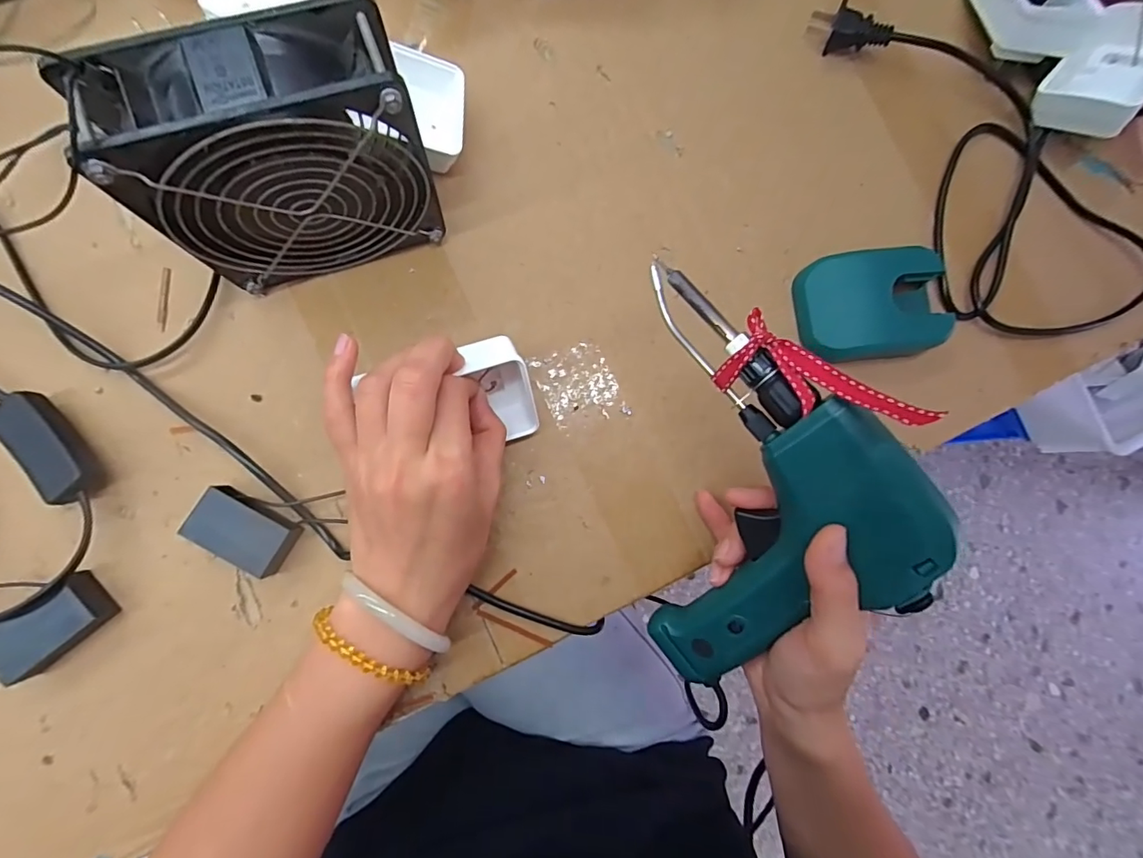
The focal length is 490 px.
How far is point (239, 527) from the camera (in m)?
0.250
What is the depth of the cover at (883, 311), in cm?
31.4
